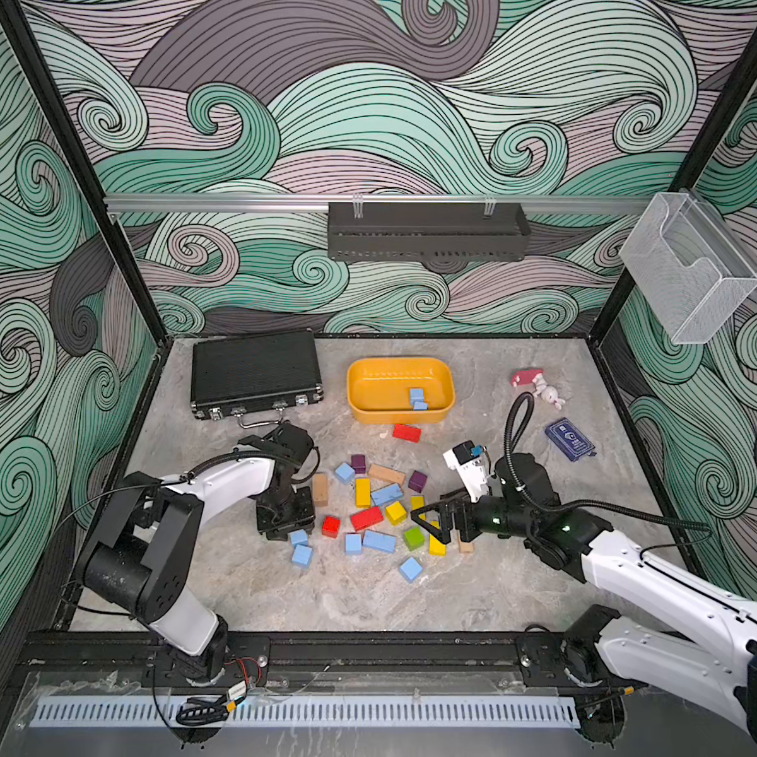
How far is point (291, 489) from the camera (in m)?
0.769
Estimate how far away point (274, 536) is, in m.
0.809
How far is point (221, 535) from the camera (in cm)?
89.3
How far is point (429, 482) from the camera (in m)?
0.962
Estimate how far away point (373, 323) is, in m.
1.260
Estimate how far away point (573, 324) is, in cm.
126.2
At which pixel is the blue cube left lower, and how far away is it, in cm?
(302, 555), 84.0 cm
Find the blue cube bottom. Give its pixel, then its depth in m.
(410, 570), 0.824 m
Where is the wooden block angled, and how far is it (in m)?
(375, 470), 0.976 m
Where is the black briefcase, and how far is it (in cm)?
(219, 374), 106.8 cm
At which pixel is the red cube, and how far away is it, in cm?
(330, 526), 88.3 cm
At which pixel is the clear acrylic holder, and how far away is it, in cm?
(686, 267), 80.2 cm
